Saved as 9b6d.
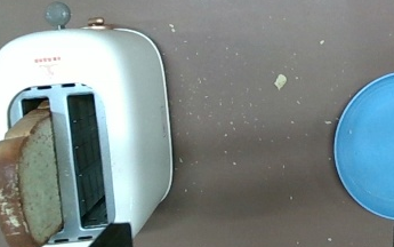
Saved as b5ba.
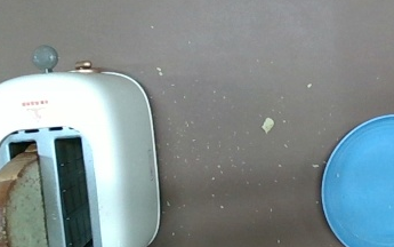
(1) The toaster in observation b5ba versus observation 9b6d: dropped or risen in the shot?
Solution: Dropped.
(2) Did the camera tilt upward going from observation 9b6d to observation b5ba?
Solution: Yes.
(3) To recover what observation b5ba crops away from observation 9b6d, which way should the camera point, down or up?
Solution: Down.
